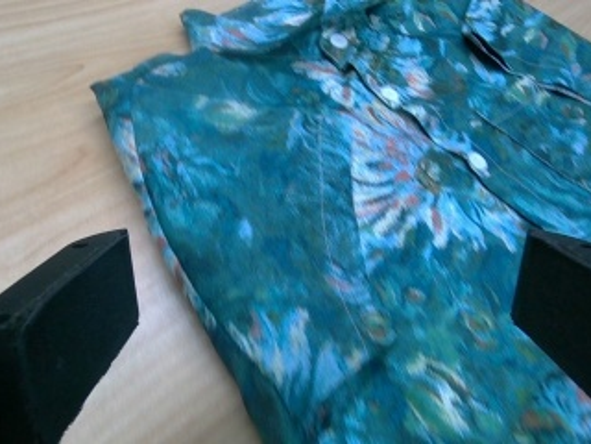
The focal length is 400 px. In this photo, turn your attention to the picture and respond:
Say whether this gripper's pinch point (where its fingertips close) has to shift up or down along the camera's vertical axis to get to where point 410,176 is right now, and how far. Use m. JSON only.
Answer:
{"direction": "up", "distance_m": 0.033}

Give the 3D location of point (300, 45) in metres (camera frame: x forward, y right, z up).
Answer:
(0.262, 0.003, 0.116)

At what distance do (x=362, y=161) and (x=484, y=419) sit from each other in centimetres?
13.6

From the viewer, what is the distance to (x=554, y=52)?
0.312 meters

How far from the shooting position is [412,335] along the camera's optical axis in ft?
0.567

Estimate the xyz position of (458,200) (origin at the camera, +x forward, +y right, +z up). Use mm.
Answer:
(225, 91, 12)

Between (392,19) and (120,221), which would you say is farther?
(392,19)

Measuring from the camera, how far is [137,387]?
15.0 centimetres

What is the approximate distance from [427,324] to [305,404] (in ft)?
0.233

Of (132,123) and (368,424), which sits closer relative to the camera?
(368,424)

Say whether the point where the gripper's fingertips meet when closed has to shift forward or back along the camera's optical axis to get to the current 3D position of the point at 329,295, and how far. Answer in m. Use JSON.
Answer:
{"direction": "forward", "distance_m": 0.053}

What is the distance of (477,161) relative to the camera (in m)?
0.239

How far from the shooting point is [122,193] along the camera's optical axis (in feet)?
0.634

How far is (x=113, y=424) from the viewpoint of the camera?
142mm

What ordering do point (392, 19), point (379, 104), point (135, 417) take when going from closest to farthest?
point (135, 417), point (379, 104), point (392, 19)

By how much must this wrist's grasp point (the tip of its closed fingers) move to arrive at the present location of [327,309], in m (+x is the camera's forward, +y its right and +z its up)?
(0.046, 0.006, -0.027)

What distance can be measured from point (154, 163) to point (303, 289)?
3.36 inches

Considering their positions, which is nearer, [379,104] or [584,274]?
[584,274]

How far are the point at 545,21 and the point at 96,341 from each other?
0.394 m

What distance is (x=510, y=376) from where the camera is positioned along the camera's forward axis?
17.5cm

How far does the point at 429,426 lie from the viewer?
0.157 meters

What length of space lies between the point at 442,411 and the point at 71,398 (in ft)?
0.471

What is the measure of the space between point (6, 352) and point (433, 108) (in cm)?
25.3

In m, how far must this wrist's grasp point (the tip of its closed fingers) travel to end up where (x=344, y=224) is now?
0.090

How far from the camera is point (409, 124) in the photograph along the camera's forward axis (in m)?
0.247

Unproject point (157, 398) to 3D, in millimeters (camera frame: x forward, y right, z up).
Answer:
(149, -52, -66)

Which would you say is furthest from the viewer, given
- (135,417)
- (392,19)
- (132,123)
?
(392,19)
